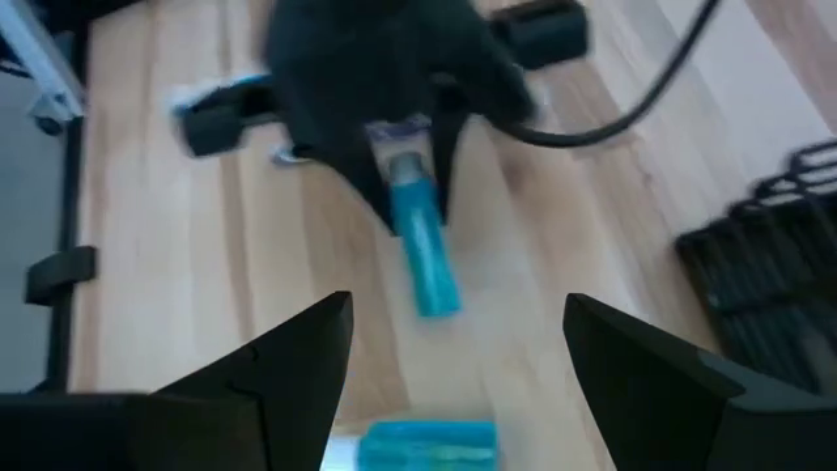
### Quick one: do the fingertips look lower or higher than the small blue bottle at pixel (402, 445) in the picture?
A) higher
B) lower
A

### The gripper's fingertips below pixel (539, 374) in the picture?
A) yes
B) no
B

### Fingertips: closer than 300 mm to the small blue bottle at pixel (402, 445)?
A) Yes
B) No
A

